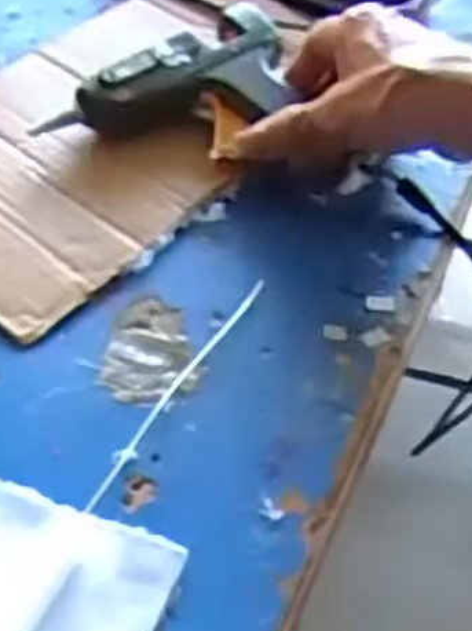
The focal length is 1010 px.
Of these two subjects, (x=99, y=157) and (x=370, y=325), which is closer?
(x=370, y=325)

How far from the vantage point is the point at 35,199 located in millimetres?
479

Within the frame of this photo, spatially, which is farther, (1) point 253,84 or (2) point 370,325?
(1) point 253,84

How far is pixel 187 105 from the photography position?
517 mm

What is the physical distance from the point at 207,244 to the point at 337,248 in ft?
0.198

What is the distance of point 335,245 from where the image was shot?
1.590 ft

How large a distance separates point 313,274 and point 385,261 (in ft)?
0.121

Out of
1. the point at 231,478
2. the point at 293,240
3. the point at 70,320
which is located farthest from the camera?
the point at 293,240

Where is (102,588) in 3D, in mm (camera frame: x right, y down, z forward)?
(-46, 95, 342)

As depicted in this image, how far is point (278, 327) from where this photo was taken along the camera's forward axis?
44.3 centimetres

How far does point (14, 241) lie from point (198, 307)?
89 mm

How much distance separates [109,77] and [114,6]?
122 millimetres

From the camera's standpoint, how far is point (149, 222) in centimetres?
47.8

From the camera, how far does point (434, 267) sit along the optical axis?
48.2 centimetres

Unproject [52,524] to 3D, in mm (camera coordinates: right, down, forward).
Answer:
(-66, 75, 358)

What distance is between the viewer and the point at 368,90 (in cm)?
45.1

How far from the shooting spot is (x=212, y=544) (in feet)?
1.195

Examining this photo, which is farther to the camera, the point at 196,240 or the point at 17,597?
the point at 196,240

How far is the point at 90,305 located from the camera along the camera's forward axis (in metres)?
0.442

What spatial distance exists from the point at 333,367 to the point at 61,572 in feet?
0.492

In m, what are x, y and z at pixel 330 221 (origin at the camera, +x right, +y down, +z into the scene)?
(0.044, -0.043, 0.498)

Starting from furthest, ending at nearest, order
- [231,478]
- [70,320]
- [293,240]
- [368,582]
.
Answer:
1. [368,582]
2. [293,240]
3. [70,320]
4. [231,478]

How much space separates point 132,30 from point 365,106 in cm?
18.9
